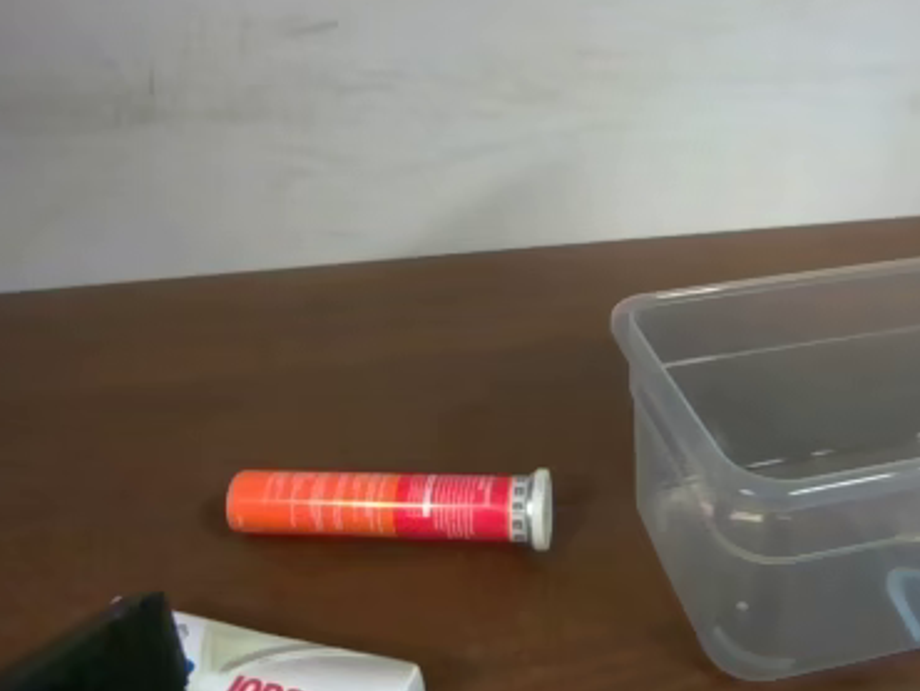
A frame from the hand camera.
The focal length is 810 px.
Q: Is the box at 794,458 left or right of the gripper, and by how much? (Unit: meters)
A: 0.106 m right
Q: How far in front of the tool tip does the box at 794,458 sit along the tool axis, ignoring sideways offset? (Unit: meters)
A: ~0.261 m
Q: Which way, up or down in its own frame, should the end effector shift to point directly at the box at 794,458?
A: down
